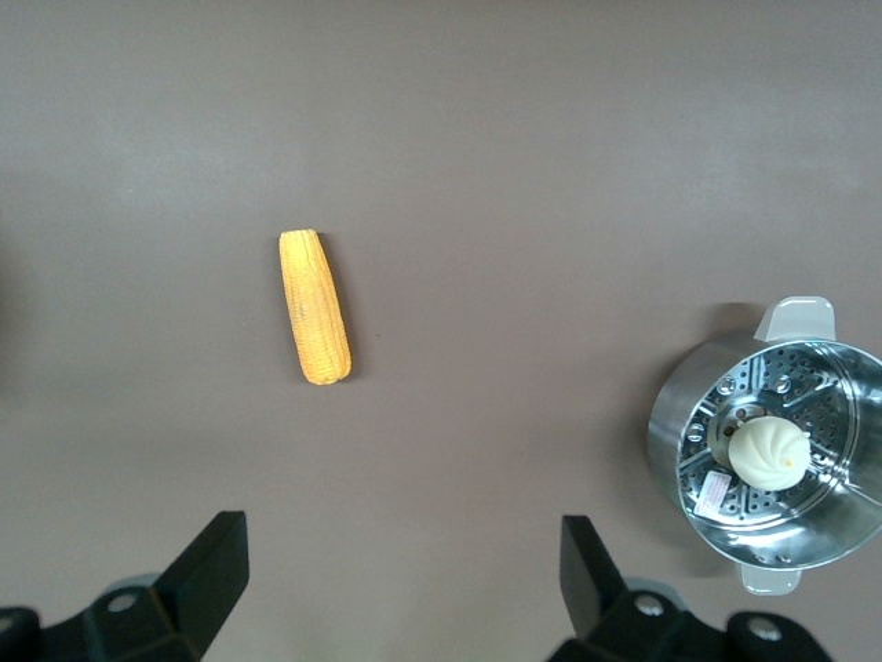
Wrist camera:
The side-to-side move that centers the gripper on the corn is 11.4 cm to the left.
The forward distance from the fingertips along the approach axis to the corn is 35.6 cm.
